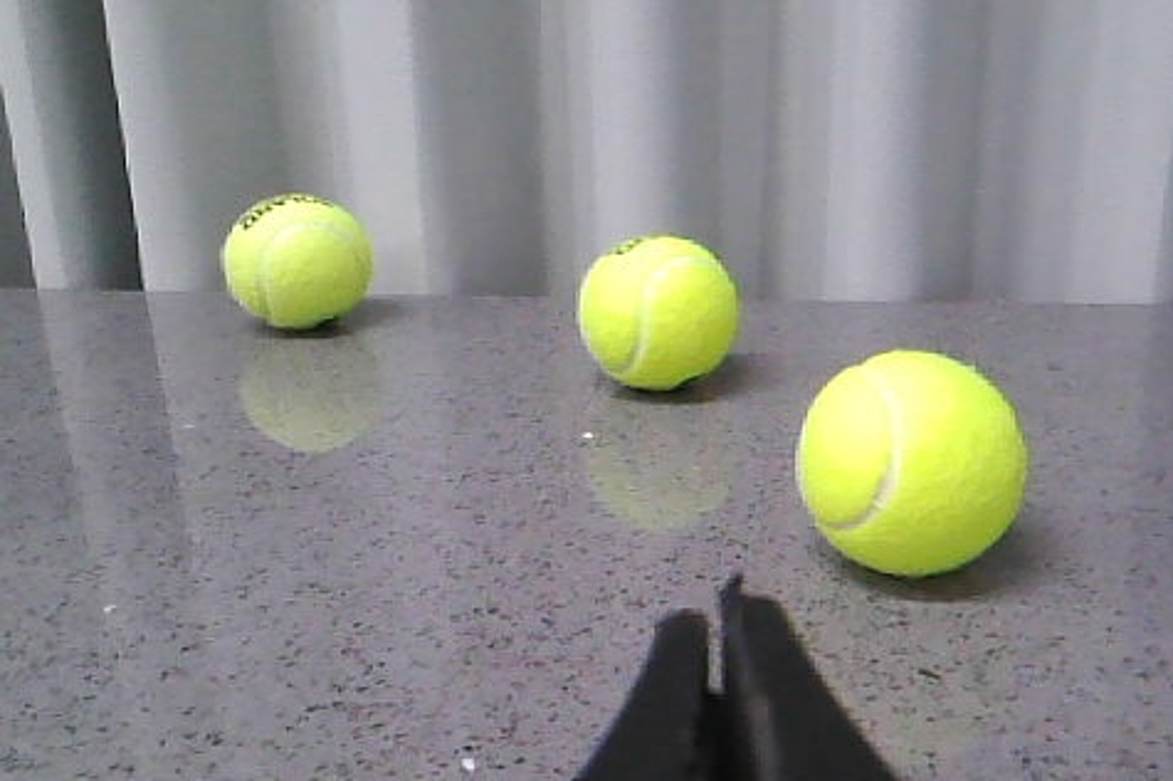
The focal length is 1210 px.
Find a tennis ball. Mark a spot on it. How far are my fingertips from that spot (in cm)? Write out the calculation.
Where the fingertips would meet: at (732, 695), depth ≈ 11.7 cm
Tennis ball: at (910, 451), depth ≈ 33.6 cm
Forward = object depth − fingertip depth = 33.6 − 11.7 = 21.9 cm
Right of the fingertips ≈ 5.5 cm
Down from the fingertips ≈ -0.7 cm
Straight-line distance = √(forward² + right² + down²) = √(21.9² + 5.5² + (-0.7)²) = 22.6 cm
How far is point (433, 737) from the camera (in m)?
0.292
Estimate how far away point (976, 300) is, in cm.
68.8
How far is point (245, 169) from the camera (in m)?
0.685
